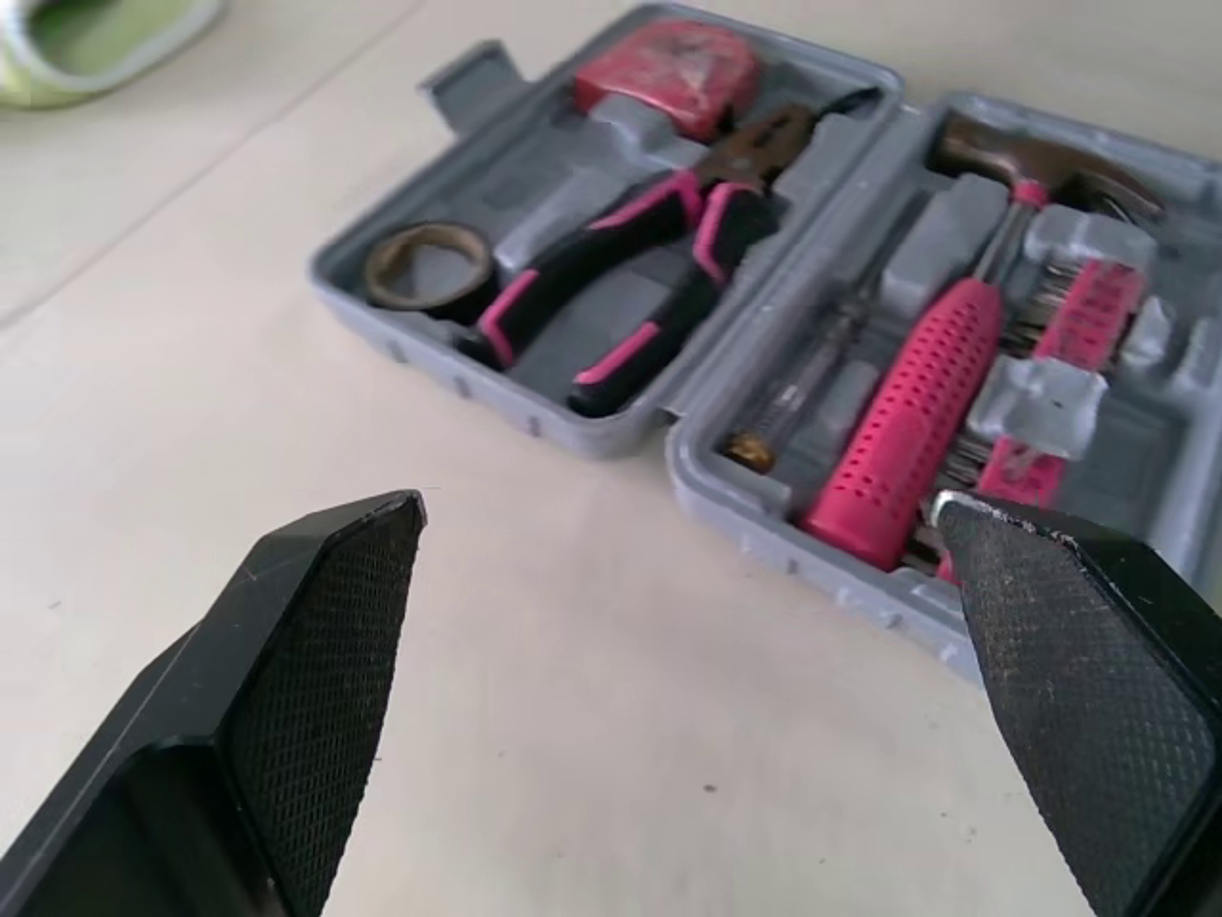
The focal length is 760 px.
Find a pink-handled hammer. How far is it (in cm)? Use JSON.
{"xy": [917, 411], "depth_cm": 19.3}
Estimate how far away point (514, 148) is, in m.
0.274
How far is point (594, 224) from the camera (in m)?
0.242
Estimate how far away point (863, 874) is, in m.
0.154
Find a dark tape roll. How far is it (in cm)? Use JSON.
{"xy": [432, 264], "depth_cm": 24.3}
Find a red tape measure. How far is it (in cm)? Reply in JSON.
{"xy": [669, 67], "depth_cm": 28.0}
